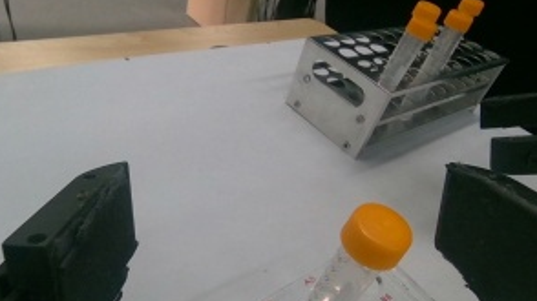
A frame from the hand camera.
> What's the depth to the orange cap near (x=375, y=230), in centimeters?
12.7 cm.
> How much jaw opening does the orange cap near (x=375, y=230) require, in centimeters?
2.0 cm.
